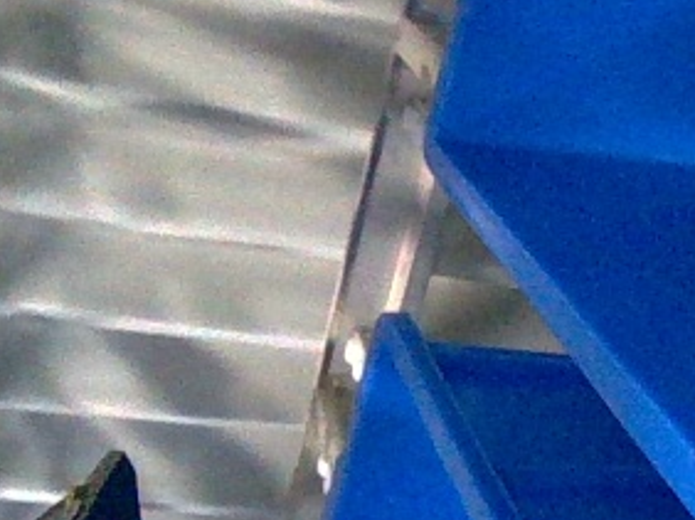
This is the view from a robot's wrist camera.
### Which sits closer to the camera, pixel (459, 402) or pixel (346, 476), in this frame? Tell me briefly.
Looks like pixel (459, 402).

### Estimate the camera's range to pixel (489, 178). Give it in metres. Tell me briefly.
Looks like 0.52 m.

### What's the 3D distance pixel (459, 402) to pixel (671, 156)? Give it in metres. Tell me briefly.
Close to 0.20 m.

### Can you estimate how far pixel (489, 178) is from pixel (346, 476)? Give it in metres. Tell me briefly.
Estimated: 0.28 m.

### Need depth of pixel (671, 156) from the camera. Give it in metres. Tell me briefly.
Roughly 0.59 m.

